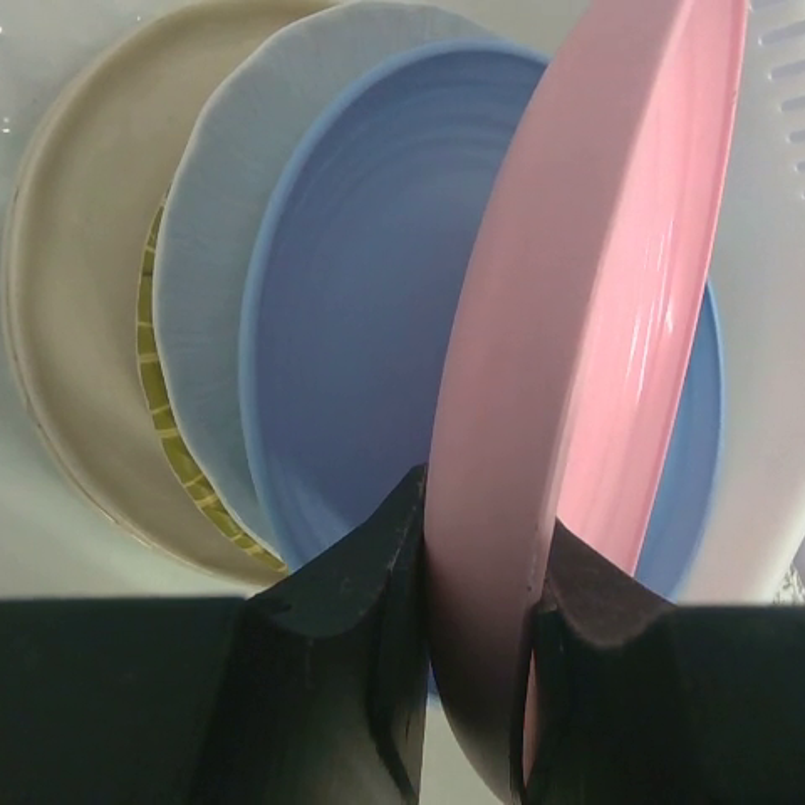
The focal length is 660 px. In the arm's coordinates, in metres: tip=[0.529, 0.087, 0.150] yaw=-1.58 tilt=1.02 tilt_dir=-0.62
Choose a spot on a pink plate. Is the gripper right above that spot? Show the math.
Pink plate: pixel (574, 331)
Spot straight below the gripper: (393, 469)
Offset right in the image ≈ -0.036 m (as if seen from straight overhead; perspective puts the point's pixel right of the landing spot)
Offset up in the image ≈ 0.035 m
Image right, in the arm's axes = (cos(yaw), sin(yaw)) = (cos(-1.58), sin(-1.58)) = (-0.009, -1.000)
Image up, in the arm's axes = (-sin(yaw), cos(yaw)) = (1.000, -0.009)
Move = offset right × image right + offset up × image up = -0.036 × (-0.009, -1.000) + 0.035 × (1.000, -0.009) = (0.035, 0.036) m
New position = tip + move = (0.529, 0.087) + (0.035, 0.036) = (0.564, 0.123) m
Length of the move = √(0.035² + 0.036²) = 0.050 m
Lined up (within 0.02 m)? 0.050 ≥ 0.02, so no
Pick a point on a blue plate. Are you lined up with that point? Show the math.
Blue plate: pixel (379, 200)
Spot straight below the gripper: (393, 469)
Offset right in the image ≈ -0.004 m
Offset up in the image ≈ 0.068 m
Image right, in the arm's axes = (cos(yaw), sin(yaw)) = (cos(-1.58), sin(-1.58)) = (-0.009, -1.000)
Image up, in the arm's axes = (-sin(yaw), cos(yaw)) = (1.000, -0.009)
Move = offset right × image right + offset up × image up = -0.004 × (-0.009, -1.000) + 0.068 × (1.000, -0.009) = (0.068, 0.003) m
New position = tip + move = (0.529, 0.087) + (0.068, 0.003) = (0.597, 0.090) m
Length of the move = √(0.068² + 0.003²) = 0.068 m
Lined up (within 0.02 m)? 0.068 ≥ 0.02, so no
